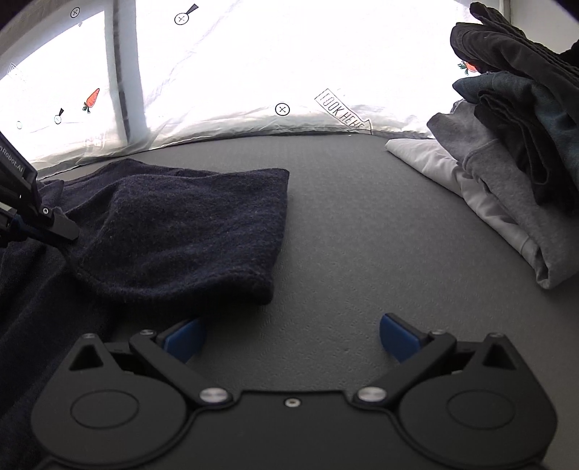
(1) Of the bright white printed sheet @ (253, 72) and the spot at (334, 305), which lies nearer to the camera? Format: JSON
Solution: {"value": "spot at (334, 305)"}
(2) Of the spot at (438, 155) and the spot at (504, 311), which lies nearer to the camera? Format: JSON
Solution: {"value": "spot at (504, 311)"}
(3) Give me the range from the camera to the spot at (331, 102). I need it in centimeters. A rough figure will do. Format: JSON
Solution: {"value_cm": 49}
